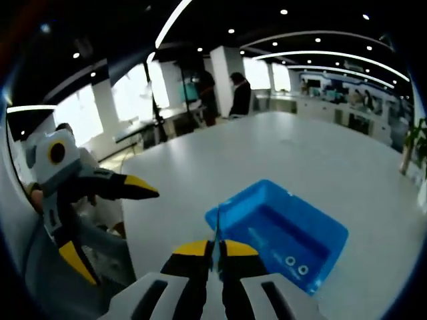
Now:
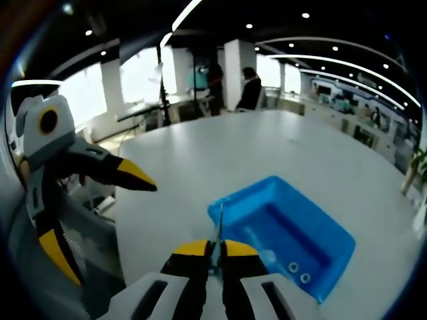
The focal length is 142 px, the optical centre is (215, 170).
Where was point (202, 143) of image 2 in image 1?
[198, 155]
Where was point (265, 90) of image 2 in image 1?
[255, 92]
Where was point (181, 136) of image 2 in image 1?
[178, 150]
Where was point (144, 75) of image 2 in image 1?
[136, 92]
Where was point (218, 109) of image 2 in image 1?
[213, 117]
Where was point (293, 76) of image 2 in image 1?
[281, 74]
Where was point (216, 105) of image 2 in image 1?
[210, 113]
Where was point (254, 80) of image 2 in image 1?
[243, 84]
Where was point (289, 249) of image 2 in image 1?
[285, 244]
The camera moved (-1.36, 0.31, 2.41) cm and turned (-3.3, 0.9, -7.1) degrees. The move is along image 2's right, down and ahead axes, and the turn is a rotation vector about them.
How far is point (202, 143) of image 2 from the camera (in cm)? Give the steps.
Match in image 1: (198, 155)
Lens distortion: small
Corrected for the turn = (198, 155) rotated by (3.3, -0.9, 7.1) degrees = (198, 145)
Shift in x = 198 - 202 = -4 px, too small to triangulate
Depth by eye: about 46.1 cm
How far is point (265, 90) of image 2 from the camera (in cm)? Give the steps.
Match in image 1: (255, 92)
Lens distortion: too large to triangulate
Depth by eye: about 136.4 cm
